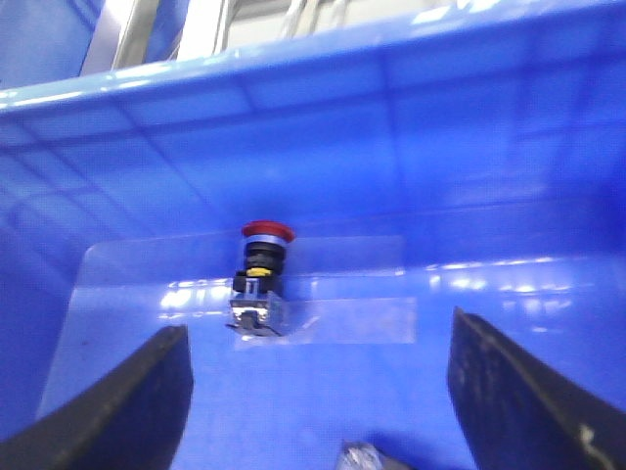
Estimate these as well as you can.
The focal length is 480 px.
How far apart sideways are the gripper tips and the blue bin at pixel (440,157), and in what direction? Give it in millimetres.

73 to the right

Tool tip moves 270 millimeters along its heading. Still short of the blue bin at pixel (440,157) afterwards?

no

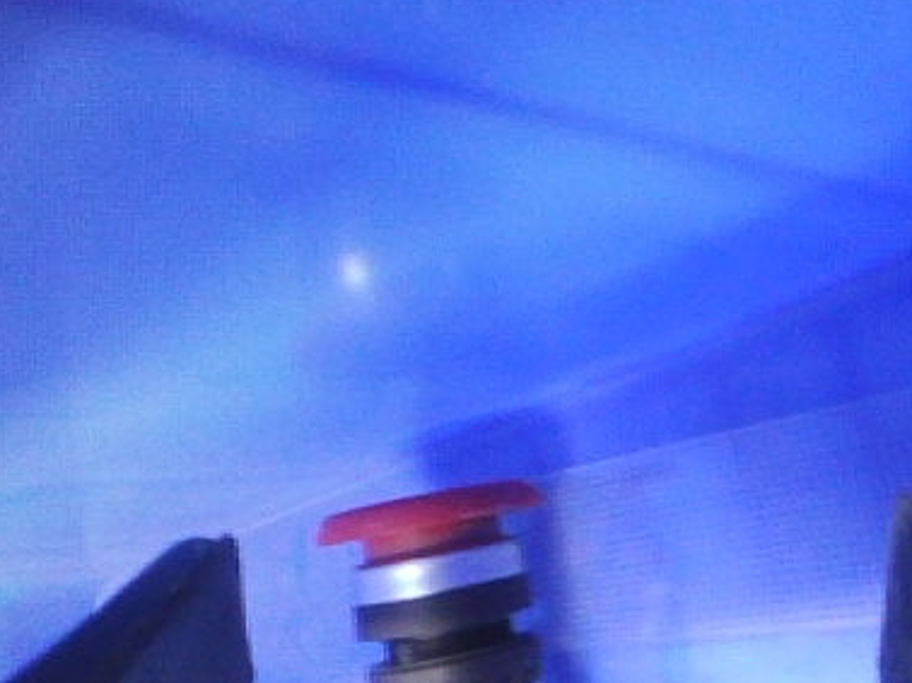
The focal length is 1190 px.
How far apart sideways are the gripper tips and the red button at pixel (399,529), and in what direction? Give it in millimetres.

26 to the left

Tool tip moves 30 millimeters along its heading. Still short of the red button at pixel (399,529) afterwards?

yes

